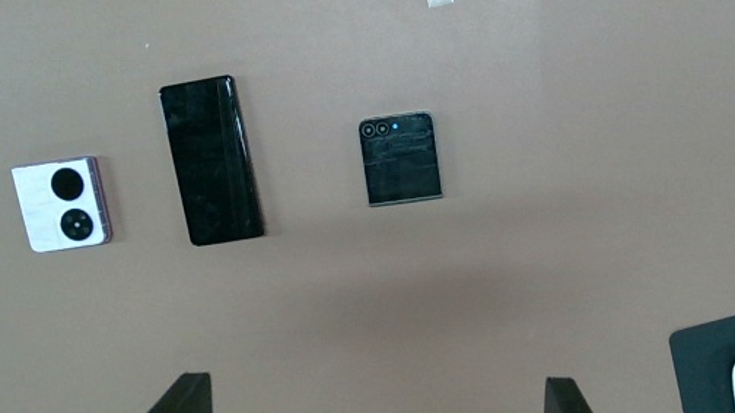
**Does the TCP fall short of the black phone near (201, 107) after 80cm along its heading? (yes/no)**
No

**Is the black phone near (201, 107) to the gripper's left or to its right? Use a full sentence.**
To reach the black phone near (201, 107), the hand has to go left.

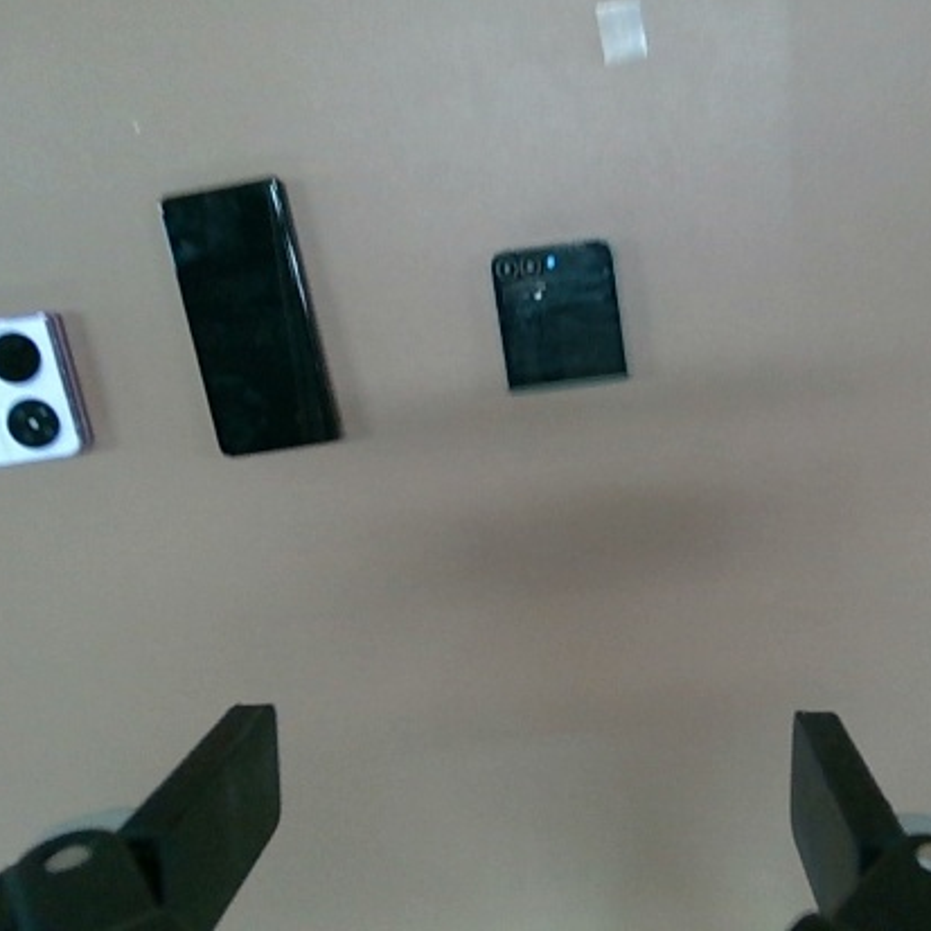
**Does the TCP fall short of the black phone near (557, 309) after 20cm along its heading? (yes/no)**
Yes

